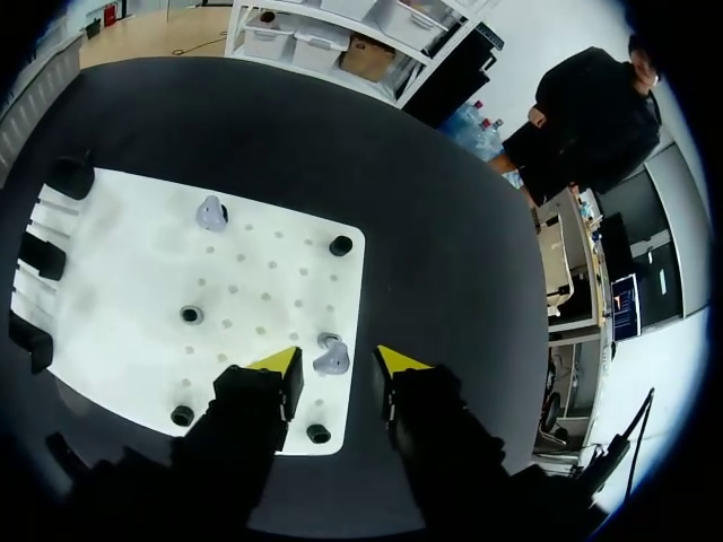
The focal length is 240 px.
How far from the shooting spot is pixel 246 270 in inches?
5.16

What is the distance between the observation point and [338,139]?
0.638 ft

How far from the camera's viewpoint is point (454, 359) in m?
0.184

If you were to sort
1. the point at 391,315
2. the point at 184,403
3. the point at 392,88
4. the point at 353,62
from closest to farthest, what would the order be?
the point at 184,403, the point at 391,315, the point at 353,62, the point at 392,88

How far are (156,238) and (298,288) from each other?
0.097 m

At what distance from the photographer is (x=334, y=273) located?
15.3 cm

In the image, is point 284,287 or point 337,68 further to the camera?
point 337,68

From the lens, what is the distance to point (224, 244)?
129mm

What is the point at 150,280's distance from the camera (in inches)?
4.10

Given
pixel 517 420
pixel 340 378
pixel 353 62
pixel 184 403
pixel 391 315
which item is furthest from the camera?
pixel 353 62

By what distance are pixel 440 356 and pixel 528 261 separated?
0.819 ft

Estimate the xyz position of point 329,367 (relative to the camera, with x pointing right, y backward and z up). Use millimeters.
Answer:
(-8, -104, -48)

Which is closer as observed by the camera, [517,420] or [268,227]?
[268,227]

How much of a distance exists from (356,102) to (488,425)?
1.288 feet

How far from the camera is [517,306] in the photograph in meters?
0.251

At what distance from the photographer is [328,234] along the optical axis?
0.158 meters

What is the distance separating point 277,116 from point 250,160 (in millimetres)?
58

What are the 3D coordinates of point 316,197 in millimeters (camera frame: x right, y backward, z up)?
(-22, -170, 49)

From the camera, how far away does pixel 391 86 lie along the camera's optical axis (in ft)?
4.415

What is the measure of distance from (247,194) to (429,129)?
0.822 ft

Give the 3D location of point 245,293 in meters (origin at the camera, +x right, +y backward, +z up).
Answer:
(-0.058, -0.128, -0.017)

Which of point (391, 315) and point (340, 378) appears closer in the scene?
point (340, 378)

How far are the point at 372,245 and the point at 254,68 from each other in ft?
0.779
